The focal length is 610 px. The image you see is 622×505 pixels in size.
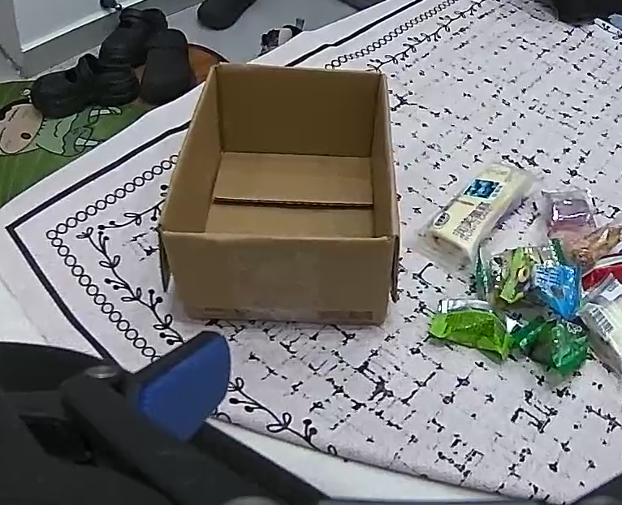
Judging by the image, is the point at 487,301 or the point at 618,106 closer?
the point at 487,301

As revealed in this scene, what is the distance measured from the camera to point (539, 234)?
0.493 metres

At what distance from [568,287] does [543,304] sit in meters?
0.026

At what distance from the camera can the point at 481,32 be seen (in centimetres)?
69.5

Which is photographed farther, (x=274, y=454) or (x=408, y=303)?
(x=408, y=303)

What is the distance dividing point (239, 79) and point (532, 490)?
0.387 m

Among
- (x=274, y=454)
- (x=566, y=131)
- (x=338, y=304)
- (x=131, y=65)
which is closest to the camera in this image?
(x=274, y=454)

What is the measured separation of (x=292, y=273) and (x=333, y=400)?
0.289 ft

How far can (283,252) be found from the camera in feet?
1.214

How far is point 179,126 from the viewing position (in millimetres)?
563

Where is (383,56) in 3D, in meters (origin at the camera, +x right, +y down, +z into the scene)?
(0.078, -0.221, 0.655)

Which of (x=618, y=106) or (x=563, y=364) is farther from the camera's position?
(x=618, y=106)

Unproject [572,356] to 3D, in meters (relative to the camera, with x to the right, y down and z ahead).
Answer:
(0.173, 0.074, 0.377)

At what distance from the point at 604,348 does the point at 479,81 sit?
0.355 metres

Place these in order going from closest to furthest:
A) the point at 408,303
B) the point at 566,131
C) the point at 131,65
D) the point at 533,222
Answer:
1. the point at 408,303
2. the point at 533,222
3. the point at 566,131
4. the point at 131,65

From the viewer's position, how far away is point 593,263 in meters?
0.440

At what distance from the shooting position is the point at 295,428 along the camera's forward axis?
0.371 meters

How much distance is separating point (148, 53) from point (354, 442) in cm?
119.0

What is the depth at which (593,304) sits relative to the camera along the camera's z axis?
0.401 meters

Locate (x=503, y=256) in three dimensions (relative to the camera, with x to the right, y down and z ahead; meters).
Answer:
(0.144, 0.004, 0.440)

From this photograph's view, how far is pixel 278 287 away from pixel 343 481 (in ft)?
0.428

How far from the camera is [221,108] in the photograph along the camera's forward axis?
1.694ft

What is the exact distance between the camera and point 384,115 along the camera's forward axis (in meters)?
0.454
